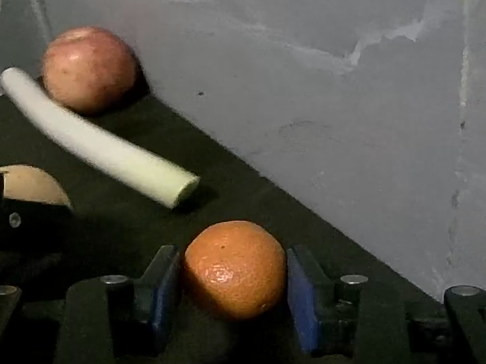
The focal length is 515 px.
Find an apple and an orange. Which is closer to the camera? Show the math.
Apple: at (90, 70), depth ≈ 33.4 cm
Orange: at (235, 268), depth ≈ 14.1 cm
Comparison: 14.1 < 33.4
Closer to the camera: orange
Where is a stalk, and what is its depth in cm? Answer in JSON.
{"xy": [98, 147], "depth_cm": 27.8}
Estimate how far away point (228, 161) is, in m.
0.287
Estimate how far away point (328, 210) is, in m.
0.232
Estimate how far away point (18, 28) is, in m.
0.645
